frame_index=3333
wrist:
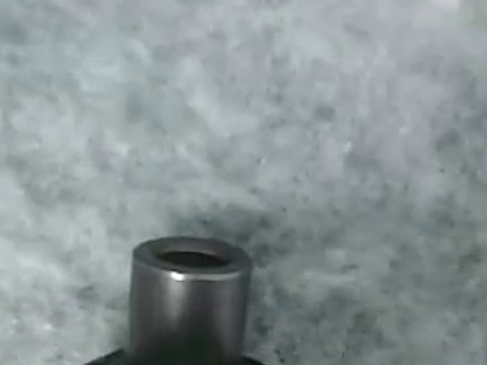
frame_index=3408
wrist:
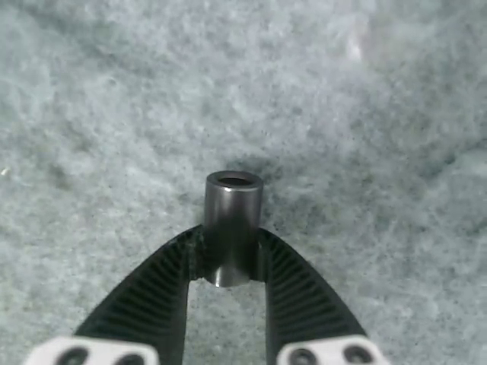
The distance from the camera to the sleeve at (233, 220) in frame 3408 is 11 centimetres.
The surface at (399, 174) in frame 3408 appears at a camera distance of 12 centimetres.
